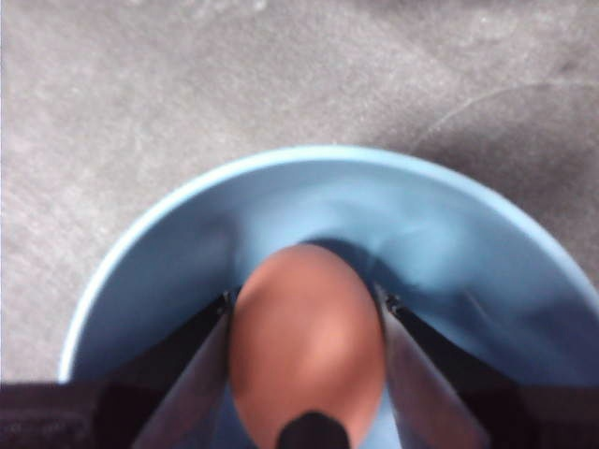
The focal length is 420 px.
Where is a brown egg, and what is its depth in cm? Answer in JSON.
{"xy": [306, 346], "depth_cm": 10.4}
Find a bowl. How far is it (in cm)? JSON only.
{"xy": [423, 231], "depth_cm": 11.2}
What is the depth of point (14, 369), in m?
0.170
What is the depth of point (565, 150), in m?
0.133
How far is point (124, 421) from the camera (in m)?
0.063
